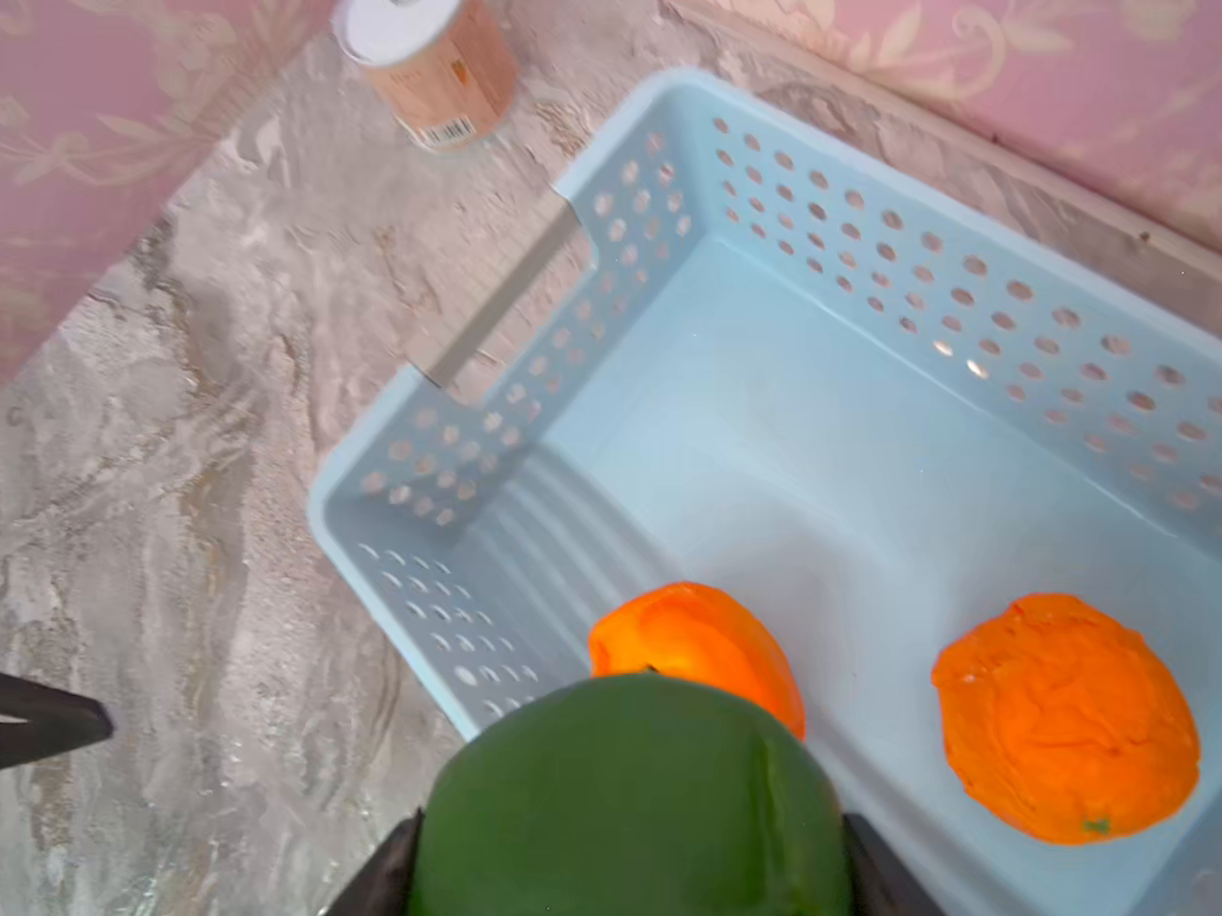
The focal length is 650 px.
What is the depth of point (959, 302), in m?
0.225
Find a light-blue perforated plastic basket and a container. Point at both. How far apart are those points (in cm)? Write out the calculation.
Light-blue perforated plastic basket: pixel (836, 409), depth ≈ 27.4 cm
Container: pixel (412, 19), depth ≈ 33.1 cm
Difference across the image ≈ 27.5 cm
Depth difference = 33.1 − 27.4 = 5.7 cm
Straight-line distance = √(difference across the image² + depth difference²) = √(27.5² + 5.7²) = 28.1 cm
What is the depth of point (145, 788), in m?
0.321
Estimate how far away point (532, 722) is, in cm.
8.9
